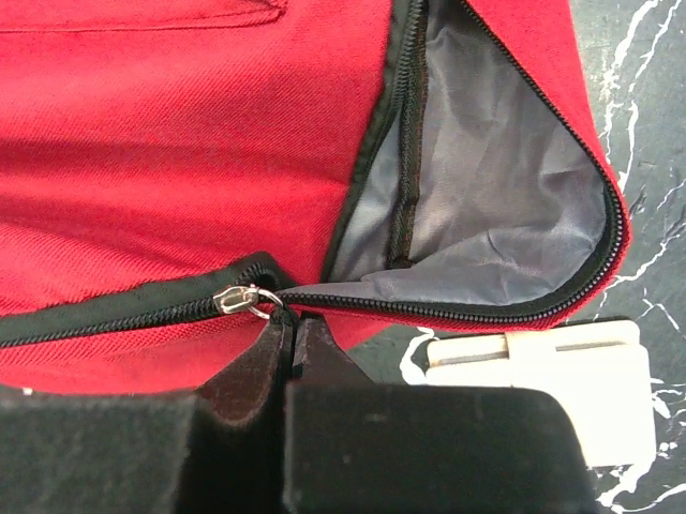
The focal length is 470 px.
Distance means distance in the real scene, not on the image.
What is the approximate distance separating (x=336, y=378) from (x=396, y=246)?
136 mm

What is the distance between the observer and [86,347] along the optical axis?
0.133 metres

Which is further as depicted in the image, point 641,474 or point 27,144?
point 641,474

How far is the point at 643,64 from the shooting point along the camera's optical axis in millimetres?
205

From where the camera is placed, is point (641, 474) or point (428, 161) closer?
point (428, 161)

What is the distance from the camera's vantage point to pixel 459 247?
21.0 cm

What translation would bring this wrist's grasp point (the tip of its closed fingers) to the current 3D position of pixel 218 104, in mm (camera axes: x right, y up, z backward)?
(-28, 71, -7)

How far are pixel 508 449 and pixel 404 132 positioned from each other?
18.6 centimetres

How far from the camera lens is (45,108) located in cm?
14.9

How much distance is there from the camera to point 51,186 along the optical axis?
0.504 feet

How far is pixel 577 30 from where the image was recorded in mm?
205

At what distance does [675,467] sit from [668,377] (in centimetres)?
5.7

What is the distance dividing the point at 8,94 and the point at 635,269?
274 mm

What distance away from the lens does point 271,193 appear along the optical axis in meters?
0.171

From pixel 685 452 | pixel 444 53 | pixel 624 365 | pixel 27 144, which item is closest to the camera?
pixel 27 144

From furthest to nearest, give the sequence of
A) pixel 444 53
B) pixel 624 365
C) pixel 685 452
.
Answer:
pixel 685 452 > pixel 624 365 > pixel 444 53

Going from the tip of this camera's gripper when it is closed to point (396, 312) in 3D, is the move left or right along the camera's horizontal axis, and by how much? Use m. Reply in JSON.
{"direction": "right", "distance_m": 0.032}

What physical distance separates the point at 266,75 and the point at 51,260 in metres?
0.092

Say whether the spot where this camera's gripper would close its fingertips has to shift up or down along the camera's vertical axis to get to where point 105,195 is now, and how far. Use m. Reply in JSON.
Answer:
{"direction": "up", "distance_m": 0.040}

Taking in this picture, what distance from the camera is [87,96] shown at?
14.9cm

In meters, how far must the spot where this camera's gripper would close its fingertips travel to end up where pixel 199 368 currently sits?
0.047

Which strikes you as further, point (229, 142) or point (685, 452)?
point (685, 452)

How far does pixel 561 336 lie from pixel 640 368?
37mm

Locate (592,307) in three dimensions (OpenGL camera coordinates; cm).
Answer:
(12.7, -2.6, -24.1)

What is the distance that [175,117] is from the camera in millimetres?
154

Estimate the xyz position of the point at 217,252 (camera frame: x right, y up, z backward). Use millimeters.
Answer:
(-44, 2, -158)

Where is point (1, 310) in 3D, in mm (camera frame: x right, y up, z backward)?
(-102, -16, -133)
